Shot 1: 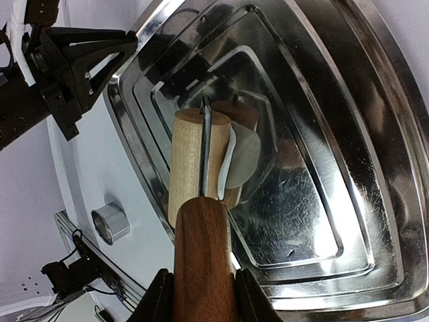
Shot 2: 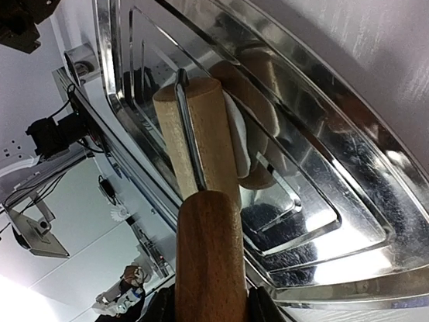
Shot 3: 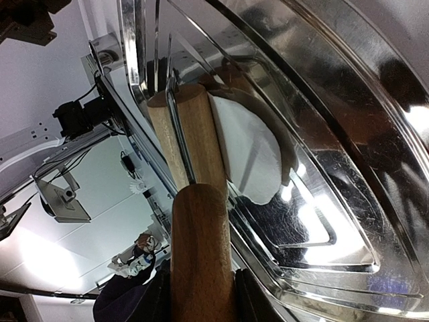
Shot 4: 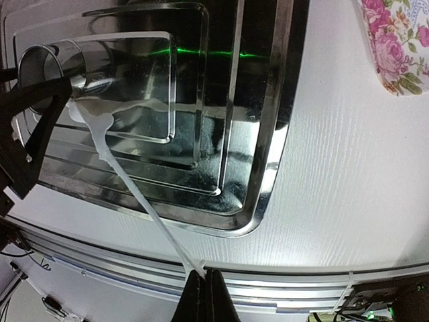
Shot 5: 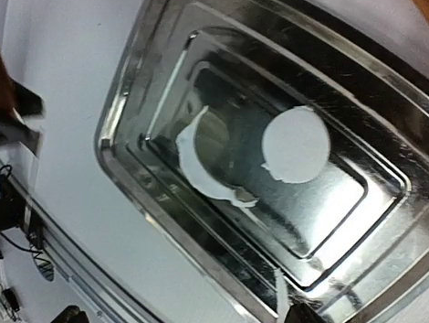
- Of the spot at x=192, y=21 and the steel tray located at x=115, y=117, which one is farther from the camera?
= steel tray located at x=115, y=117
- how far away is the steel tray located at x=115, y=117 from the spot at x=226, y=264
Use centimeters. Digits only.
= 19.8
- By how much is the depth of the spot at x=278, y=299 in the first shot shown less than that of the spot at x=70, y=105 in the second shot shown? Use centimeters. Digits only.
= 39.0
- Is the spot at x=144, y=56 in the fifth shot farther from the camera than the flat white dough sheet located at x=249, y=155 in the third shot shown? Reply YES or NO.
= YES
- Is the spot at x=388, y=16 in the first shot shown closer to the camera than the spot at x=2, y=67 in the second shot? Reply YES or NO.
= YES
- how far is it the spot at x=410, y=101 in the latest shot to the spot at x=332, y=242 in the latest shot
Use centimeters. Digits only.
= 12.1
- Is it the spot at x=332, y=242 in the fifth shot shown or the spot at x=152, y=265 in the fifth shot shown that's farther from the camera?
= spot at x=152, y=265 in the fifth shot shown
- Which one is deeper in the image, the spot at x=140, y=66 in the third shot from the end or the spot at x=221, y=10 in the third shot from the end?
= spot at x=140, y=66 in the third shot from the end
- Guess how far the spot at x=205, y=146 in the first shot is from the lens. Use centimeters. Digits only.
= 14.1
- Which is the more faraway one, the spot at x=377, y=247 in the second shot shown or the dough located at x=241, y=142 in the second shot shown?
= dough located at x=241, y=142 in the second shot shown
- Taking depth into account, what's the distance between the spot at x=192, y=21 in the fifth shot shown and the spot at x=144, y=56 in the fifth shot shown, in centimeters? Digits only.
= 6.7
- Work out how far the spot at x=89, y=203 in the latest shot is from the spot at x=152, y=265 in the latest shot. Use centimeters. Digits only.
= 12.7
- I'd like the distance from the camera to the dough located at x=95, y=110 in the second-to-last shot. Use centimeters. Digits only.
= 18.1
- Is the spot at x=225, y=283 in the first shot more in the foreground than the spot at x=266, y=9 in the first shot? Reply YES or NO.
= YES
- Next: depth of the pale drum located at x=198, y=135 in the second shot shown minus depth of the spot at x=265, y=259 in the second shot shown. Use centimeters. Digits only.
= -9.5
